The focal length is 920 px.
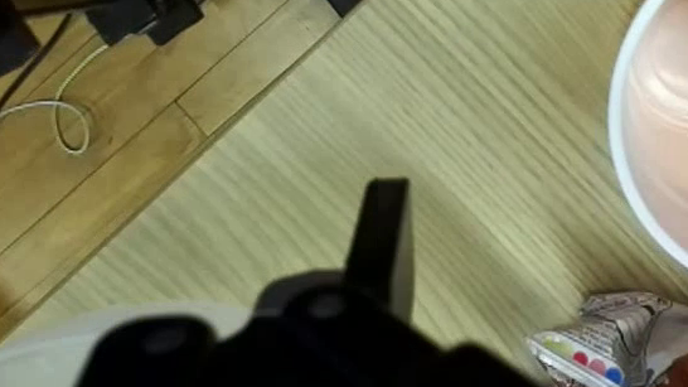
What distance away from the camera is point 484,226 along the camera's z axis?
13.65 inches

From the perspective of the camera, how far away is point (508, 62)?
328 mm

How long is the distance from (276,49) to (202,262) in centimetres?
81.0

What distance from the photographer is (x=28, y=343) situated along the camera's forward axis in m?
0.347

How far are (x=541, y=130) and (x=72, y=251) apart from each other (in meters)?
1.044

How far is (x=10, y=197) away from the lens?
50.44 inches

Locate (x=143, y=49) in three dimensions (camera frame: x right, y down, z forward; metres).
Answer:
(-0.246, -0.181, 1.192)

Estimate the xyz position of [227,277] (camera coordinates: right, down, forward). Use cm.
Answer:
(-4.3, 3.2, 37.0)

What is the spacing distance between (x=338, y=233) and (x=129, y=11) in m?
0.112

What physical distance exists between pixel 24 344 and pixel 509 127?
18.6 cm

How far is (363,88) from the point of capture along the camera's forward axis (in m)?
0.340

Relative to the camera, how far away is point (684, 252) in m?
0.212

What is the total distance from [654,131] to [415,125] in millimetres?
88

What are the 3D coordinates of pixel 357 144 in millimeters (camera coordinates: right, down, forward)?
(5, -18, 346)

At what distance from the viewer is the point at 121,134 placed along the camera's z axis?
48.32 inches

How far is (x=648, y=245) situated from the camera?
0.338 meters

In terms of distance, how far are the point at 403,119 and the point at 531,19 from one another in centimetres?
5.9

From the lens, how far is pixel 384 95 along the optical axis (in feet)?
1.112
